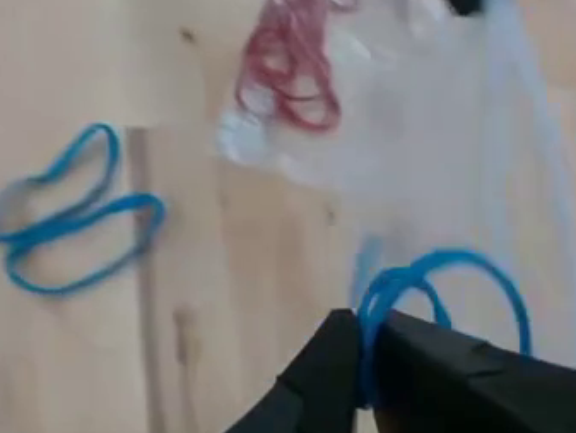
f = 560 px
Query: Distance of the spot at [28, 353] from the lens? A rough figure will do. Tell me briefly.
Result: About 25 cm from the camera.
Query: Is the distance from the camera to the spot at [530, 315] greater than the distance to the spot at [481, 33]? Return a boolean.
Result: false
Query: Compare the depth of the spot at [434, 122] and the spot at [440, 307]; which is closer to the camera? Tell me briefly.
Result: Closer: the spot at [440, 307]
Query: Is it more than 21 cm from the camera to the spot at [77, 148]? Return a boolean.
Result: true
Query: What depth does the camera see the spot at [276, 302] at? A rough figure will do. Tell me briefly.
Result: 28 cm or so.
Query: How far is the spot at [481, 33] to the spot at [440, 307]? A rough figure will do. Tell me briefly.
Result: I'd say 19 cm.
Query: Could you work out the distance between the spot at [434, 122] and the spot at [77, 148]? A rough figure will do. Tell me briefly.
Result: Estimated: 20 cm.
